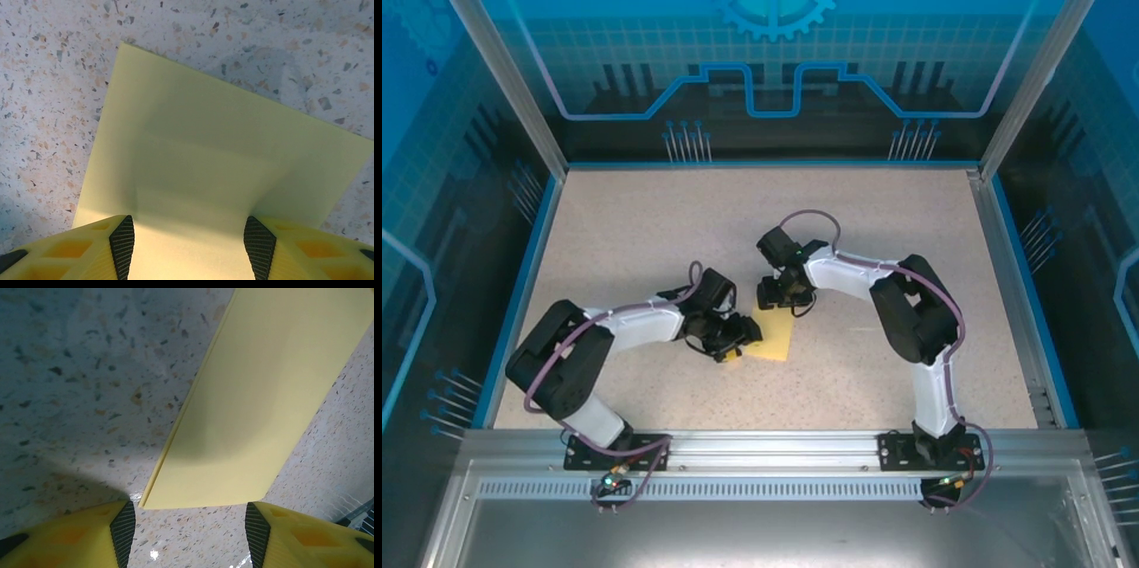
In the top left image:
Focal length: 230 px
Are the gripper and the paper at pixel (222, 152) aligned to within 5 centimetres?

Yes

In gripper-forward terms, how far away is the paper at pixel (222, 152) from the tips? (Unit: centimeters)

0.8 centimetres

